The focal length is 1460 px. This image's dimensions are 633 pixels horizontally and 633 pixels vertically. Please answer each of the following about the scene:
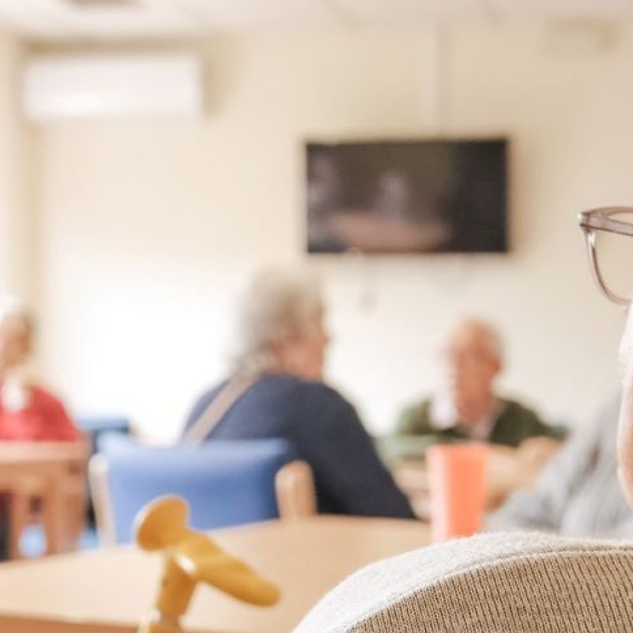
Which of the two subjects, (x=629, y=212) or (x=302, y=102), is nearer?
(x=629, y=212)

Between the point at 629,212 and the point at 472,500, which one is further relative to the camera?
the point at 472,500

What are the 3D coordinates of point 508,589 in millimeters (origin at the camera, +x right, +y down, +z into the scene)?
(77, 110, 583)

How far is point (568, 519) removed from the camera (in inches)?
102

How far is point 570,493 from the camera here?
270cm

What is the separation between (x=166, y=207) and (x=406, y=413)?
8.55ft

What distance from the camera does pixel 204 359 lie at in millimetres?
6933

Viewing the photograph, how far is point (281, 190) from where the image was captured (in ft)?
22.6

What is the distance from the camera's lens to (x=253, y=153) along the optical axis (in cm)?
692

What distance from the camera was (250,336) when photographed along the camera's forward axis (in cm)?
309

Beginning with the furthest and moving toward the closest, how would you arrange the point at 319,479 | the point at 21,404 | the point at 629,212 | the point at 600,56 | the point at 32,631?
the point at 600,56, the point at 21,404, the point at 319,479, the point at 32,631, the point at 629,212

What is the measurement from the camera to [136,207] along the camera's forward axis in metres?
7.05

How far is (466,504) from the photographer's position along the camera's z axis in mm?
1697

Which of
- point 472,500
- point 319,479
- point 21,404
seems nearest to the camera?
point 472,500

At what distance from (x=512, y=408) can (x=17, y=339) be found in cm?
167

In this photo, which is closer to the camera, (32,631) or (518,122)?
(32,631)

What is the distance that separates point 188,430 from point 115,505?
53cm

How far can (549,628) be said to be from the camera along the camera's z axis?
58 centimetres

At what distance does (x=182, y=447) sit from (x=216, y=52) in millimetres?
4759

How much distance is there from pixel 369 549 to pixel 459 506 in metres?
0.21

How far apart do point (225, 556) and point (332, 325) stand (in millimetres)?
5662

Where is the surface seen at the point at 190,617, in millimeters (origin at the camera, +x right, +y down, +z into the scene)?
(-126, 301, 1440)

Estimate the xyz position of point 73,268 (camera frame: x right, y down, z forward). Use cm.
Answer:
(-118, -23, 711)
